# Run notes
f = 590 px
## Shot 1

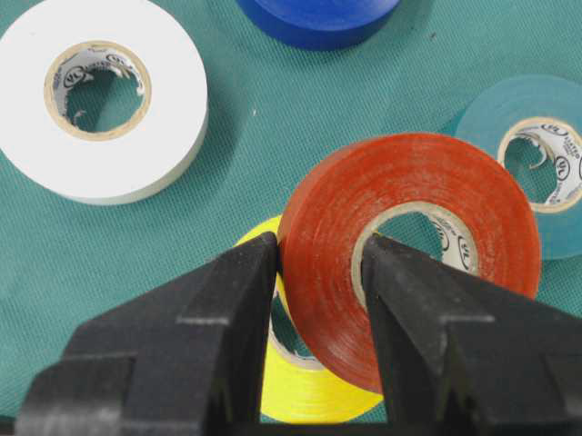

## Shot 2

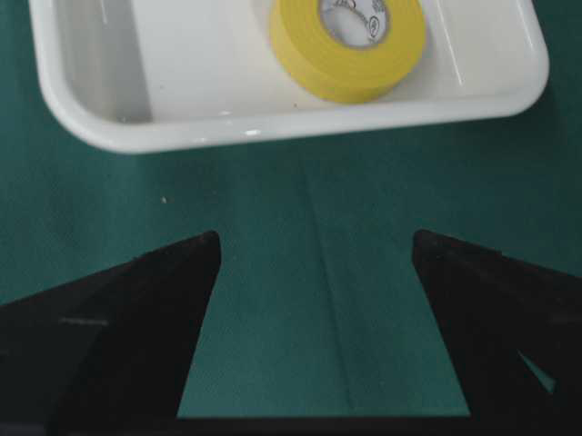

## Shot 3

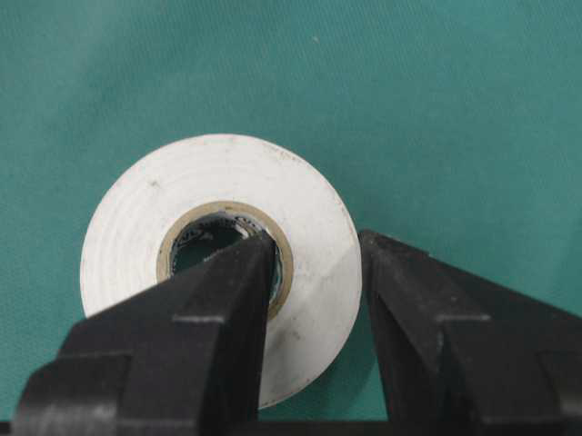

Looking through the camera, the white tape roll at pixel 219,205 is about 15 centimeters away.
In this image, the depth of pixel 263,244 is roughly 14 centimeters.
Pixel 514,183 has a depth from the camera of 19 centimeters.
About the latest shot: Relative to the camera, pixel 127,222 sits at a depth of 14 centimeters.
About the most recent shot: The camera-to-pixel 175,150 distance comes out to 15 centimeters.
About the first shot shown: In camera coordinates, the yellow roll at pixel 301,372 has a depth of 20 centimeters.
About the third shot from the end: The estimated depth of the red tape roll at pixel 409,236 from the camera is 23 centimeters.
